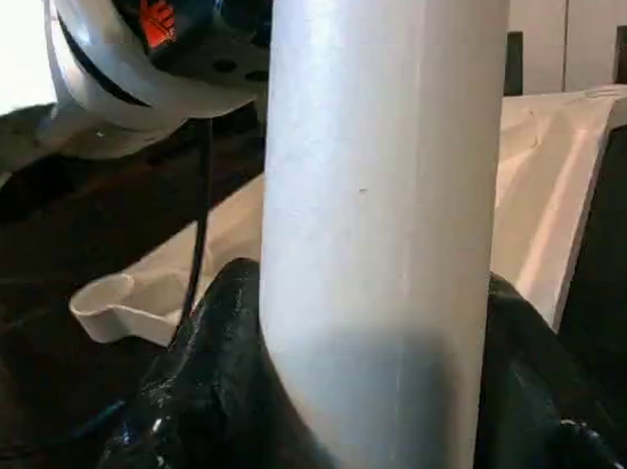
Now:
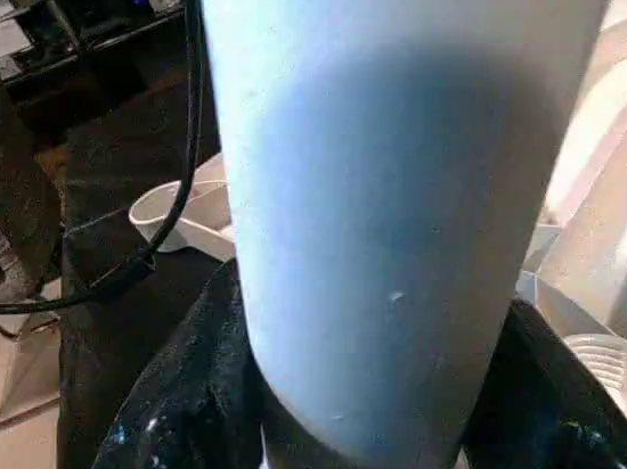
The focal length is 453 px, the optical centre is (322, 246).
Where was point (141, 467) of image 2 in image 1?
on the gripper
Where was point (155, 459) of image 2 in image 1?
on the gripper
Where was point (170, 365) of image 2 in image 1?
on the gripper
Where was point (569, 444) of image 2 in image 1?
on the gripper
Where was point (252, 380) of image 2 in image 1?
on the gripper
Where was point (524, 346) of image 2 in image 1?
on the gripper
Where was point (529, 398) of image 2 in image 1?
on the gripper
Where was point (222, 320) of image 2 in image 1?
on the gripper
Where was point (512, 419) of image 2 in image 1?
on the gripper
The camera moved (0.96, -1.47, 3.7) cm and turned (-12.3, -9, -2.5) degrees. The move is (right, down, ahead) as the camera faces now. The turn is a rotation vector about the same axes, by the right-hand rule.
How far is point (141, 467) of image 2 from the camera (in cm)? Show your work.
Same point in image 1: it moves with the camera, so can't triangulate
Depth by eye ~ 5.3 cm
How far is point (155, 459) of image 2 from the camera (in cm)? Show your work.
Same point in image 1: it moves with the camera, so can't triangulate
Depth by eye ~ 5.4 cm
